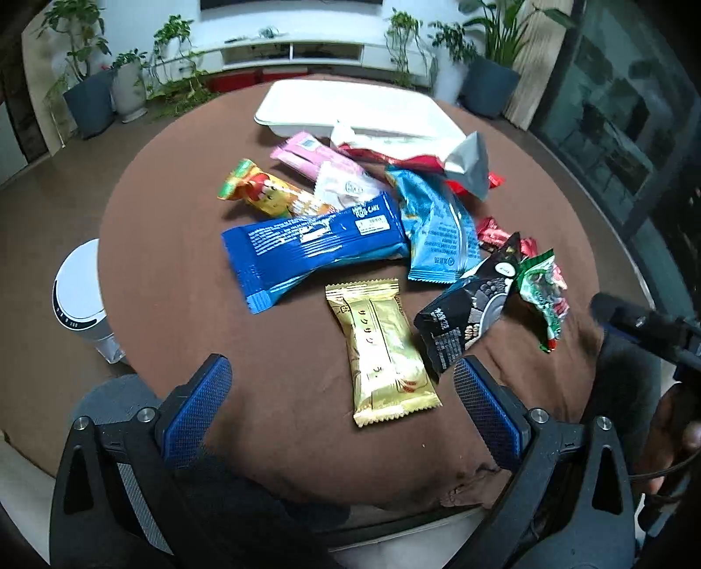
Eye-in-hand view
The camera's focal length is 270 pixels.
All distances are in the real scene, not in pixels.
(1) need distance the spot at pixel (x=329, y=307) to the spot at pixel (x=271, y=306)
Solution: 4.6 cm
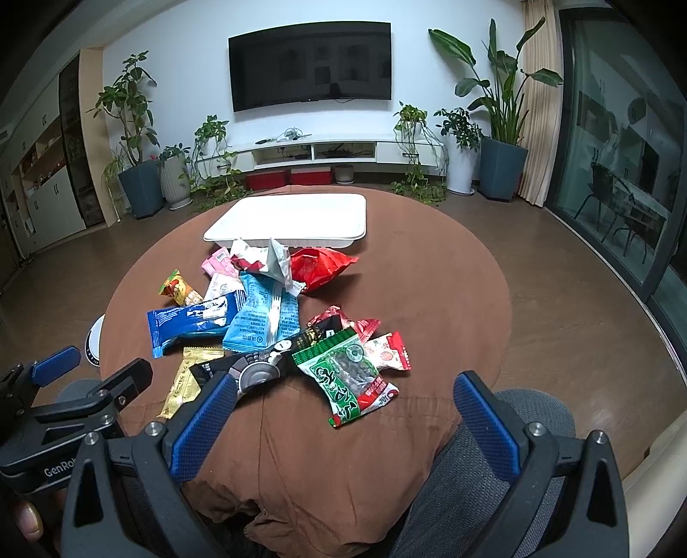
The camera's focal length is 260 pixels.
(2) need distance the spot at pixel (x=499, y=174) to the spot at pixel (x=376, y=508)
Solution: 227.2 cm
